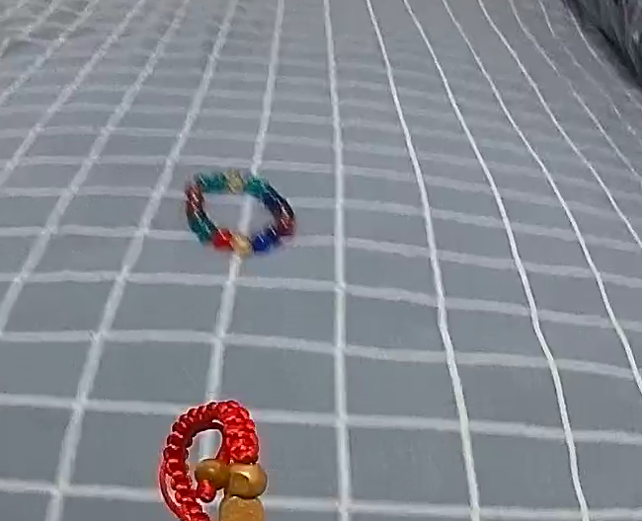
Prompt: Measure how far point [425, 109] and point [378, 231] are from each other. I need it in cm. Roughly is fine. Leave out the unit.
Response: 19

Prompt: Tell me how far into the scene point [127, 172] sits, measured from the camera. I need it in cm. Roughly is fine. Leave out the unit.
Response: 34

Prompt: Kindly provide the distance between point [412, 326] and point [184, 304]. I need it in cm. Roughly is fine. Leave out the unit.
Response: 10

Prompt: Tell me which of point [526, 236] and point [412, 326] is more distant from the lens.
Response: point [526, 236]

